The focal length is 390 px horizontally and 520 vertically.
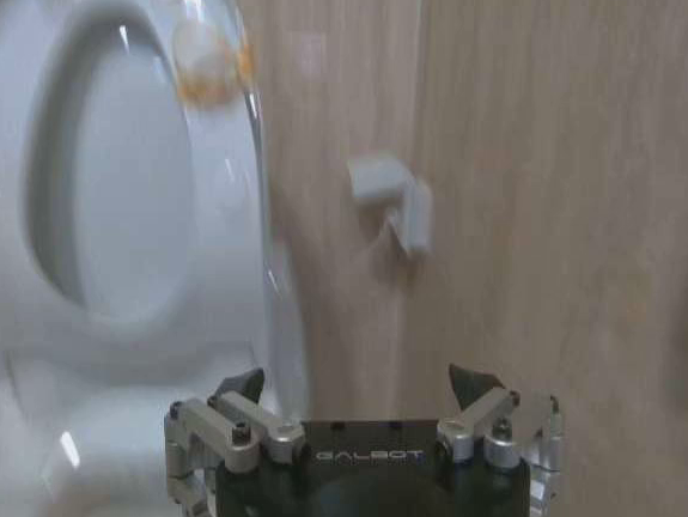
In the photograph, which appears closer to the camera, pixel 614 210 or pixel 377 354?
pixel 614 210

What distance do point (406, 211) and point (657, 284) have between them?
18.74 inches

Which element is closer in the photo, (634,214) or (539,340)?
(634,214)

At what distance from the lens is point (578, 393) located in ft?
1.231

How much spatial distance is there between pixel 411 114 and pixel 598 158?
1.481 feet

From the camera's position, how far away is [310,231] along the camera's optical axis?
0.791 m

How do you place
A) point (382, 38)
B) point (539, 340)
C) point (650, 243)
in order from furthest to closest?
1. point (382, 38)
2. point (539, 340)
3. point (650, 243)

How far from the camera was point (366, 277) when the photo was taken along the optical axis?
830 mm

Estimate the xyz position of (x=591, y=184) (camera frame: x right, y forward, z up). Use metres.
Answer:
(0.228, 0.360, 0.051)

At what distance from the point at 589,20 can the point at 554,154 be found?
97mm

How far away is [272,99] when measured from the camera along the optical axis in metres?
0.729

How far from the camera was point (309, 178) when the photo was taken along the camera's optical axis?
0.767 metres

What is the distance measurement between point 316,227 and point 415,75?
0.293m

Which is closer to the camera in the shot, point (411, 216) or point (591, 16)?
point (591, 16)

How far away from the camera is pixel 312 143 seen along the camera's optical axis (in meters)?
0.752

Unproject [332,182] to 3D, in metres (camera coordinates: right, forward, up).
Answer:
(-0.025, 0.774, 0.113)

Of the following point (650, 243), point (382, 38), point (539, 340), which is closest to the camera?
point (650, 243)

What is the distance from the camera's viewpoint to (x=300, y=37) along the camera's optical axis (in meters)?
0.707

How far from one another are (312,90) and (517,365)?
50.0 cm

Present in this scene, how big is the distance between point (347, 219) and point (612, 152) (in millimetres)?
512

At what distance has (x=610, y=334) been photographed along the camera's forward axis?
33.9cm

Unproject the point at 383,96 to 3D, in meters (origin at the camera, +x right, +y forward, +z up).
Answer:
(0.074, 0.751, 0.233)

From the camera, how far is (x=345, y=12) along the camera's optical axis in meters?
0.708
